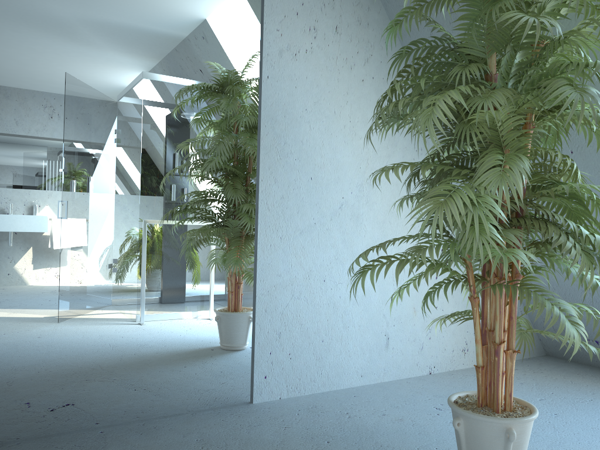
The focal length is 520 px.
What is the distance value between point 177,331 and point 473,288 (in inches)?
49.5

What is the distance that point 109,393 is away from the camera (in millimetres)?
2121

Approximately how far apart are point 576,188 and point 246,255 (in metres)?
1.40

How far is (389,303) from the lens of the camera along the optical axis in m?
2.86

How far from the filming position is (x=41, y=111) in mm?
1982

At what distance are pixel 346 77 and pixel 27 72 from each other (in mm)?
1478

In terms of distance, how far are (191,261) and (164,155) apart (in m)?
0.47

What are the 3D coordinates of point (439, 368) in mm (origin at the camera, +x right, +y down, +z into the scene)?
(819, 847, 3058)

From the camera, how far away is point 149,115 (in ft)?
7.20

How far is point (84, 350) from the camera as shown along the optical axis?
2069 mm

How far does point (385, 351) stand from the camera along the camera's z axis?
112 inches

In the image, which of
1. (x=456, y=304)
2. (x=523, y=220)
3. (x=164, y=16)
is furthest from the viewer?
(x=456, y=304)

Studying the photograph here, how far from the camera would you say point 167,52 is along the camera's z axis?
7.31 feet

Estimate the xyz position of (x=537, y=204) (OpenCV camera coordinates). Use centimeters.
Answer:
(77, -7, 168)

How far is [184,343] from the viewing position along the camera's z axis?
228 centimetres

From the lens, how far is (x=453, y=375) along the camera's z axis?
301 centimetres

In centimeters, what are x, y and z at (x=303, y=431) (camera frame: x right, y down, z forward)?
(1, 84, 212)

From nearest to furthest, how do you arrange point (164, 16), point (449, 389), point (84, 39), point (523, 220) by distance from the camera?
point (523, 220)
point (84, 39)
point (164, 16)
point (449, 389)

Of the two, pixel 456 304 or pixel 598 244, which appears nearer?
pixel 598 244

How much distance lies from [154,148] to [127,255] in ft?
1.52

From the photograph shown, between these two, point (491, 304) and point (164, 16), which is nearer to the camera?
point (491, 304)

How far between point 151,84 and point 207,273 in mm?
853
